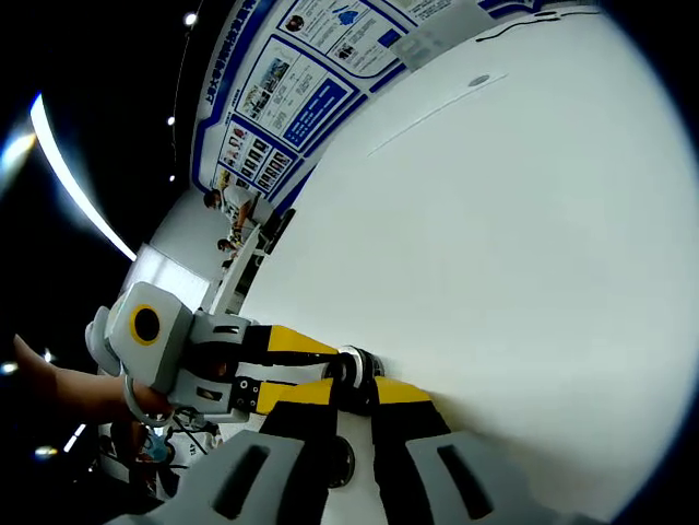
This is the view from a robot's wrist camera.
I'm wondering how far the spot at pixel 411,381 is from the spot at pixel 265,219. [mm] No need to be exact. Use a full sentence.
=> The distance of the spot at pixel 265,219 from the spot at pixel 411,381 is about 2413 mm.
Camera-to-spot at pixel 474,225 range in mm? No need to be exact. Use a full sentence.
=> Relative to the camera, the spot at pixel 474,225 sits at a depth of 133 mm.
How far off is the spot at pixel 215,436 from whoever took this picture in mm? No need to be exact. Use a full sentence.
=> Along the camera's viewing axis, the spot at pixel 215,436 is 617 mm out.
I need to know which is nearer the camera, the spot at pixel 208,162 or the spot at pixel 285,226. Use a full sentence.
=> Of the spot at pixel 208,162 and the spot at pixel 285,226, the camera is closer to the spot at pixel 285,226.
